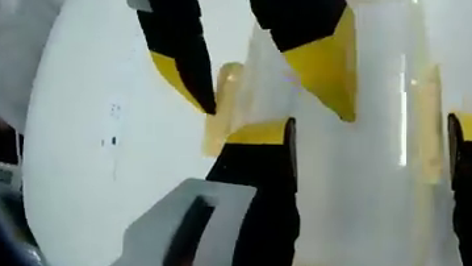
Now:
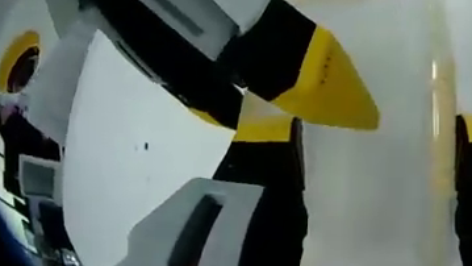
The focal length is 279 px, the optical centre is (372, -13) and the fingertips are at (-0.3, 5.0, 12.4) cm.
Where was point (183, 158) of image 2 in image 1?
[155, 156]
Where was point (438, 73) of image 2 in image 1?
[422, 75]
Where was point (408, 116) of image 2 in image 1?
[387, 115]
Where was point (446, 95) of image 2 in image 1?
[430, 95]
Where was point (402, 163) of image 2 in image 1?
[383, 159]
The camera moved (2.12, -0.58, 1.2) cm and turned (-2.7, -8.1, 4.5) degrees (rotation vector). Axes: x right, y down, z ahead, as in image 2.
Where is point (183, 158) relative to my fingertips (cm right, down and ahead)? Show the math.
Same point in image 1: (155, 156)
Lens distortion: too large to triangulate
Depth by eye ~ 20.2 cm
Right of the camera ~ -20.1 cm
Down from the camera ~ 18.2 cm
Offset = (right, down, depth) - fingertips = (-20.1, 18.2, 20.2) - (-0.3, 5.0, 12.4) = (-19.8, 13.2, 7.8) cm
Is that point where the fingertips would close? no
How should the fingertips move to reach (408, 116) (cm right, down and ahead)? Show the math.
Same point in image 1: (387, 115)
Lens distortion: large, but it mostly cancels out here
Corrected for the turn = (387, 115) rotated by (2.7, 8.1, -4.5) degrees = (436, 99)
Parallax in x = 436 - 408 = 28 px
Pixels from centre = 436 - 372 = 64 px
Depth = (focal length * move right - pixels from centre * move ahead) / parallax = (279 * 2.12 - 64 * 1.2) / 28 = (591.48 - 76.8) / 28 = 514.68 / 28 = 18.4 cm
Right of the camera ~ 2.6 cm
Down from the camera ~ 9.3 cm
Offset = (right, down, depth) - fingertips = (2.6, 9.3, 18.4) - (-0.3, 5.0, 12.4) = (2.9, 4.3, 6.0) cm
Is that point where the fingertips would close? no
